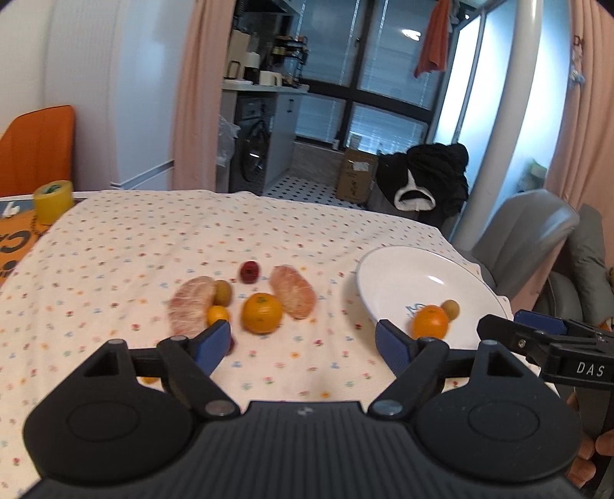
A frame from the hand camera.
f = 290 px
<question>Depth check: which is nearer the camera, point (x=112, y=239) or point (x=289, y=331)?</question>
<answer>Point (x=289, y=331).</answer>
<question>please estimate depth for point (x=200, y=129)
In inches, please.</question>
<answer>42.1 inches.</answer>
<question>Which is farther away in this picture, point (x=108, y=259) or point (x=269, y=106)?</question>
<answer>Point (x=269, y=106).</answer>
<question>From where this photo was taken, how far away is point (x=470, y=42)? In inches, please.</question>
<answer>53.3 inches.</answer>
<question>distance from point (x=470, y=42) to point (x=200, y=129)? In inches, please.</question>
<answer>76.9 inches.</answer>
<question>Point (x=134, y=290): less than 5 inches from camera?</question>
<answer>No.</answer>
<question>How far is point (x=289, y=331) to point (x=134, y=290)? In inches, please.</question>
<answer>6.8 inches.</answer>
